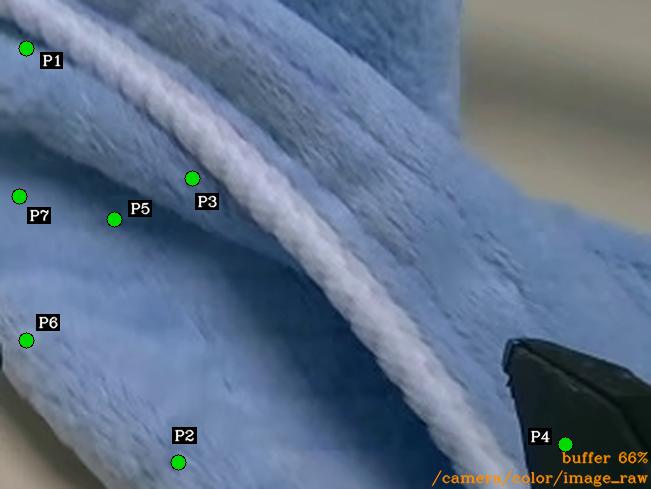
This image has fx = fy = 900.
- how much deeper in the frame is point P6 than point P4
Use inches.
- 2.0 inches.
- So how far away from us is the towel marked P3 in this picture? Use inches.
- 6.0 inches.
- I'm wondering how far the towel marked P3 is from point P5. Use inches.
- 1.0 inches.
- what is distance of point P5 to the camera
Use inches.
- 6.7 inches.
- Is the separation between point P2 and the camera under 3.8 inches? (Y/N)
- N.
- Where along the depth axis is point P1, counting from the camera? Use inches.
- 6.1 inches.
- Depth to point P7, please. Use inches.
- 6.6 inches.
